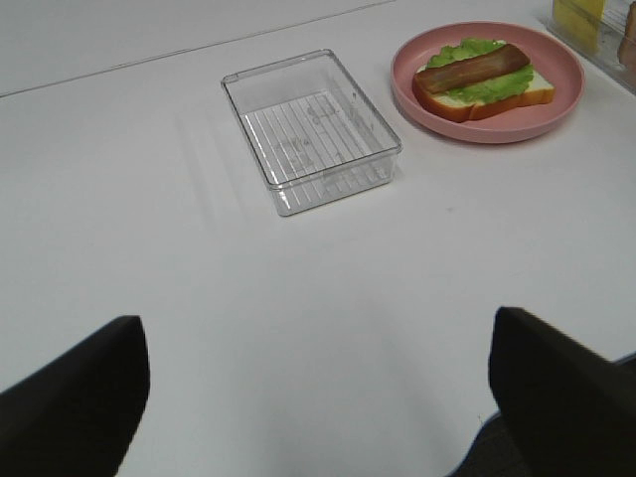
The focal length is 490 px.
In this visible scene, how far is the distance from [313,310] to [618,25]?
22.48 inches

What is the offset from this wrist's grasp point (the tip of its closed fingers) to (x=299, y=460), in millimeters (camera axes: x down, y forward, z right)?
(131, 209, -11)

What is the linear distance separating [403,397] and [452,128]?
281 mm

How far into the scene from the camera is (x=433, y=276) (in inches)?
16.44

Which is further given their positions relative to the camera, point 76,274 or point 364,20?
point 364,20

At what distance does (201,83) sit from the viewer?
2.051 feet

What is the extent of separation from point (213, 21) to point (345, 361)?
1.837 feet

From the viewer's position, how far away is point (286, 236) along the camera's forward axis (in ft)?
1.497

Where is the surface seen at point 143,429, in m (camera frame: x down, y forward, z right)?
(0.151, 0.350, -0.122)

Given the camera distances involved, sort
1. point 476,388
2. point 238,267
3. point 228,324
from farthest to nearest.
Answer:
point 238,267 → point 228,324 → point 476,388

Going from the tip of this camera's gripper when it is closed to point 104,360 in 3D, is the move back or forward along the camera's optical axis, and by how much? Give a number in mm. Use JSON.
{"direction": "back", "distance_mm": 23}

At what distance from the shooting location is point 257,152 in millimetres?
536

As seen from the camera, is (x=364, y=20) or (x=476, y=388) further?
(x=364, y=20)

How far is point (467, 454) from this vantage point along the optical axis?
329 millimetres

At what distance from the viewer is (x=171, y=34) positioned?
70.9 centimetres

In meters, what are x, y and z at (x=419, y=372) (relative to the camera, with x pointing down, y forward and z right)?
(0.115, 0.364, 0.077)

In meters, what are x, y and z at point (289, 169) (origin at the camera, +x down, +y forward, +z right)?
(-0.050, 0.515, -0.028)

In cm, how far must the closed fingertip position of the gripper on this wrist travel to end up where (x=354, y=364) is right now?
26.4

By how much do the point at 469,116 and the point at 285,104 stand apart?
21.1 centimetres

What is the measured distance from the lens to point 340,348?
380 millimetres

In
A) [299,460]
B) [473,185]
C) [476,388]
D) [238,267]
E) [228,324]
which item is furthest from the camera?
[473,185]

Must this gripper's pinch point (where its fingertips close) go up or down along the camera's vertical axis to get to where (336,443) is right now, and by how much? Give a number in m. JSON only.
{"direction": "down", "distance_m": 0.122}

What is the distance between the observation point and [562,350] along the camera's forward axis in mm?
94

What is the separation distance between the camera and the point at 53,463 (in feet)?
0.260

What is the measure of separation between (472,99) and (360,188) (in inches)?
6.49

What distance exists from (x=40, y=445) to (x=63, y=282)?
405mm

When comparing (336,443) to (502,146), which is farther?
(502,146)
